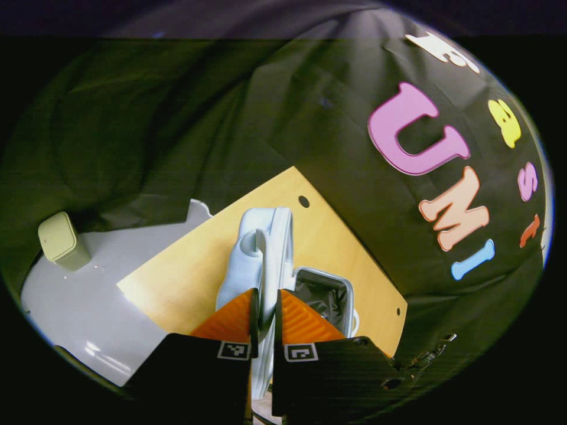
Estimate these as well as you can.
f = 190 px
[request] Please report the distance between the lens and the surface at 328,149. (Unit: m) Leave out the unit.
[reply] 0.661
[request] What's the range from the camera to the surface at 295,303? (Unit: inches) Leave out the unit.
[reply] 4.5
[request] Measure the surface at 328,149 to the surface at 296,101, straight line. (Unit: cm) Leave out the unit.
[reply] 24.5
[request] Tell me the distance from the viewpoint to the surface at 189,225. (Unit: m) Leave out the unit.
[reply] 1.070
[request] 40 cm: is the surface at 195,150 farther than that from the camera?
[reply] Yes
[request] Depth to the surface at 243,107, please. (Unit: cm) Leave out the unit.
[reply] 66.7
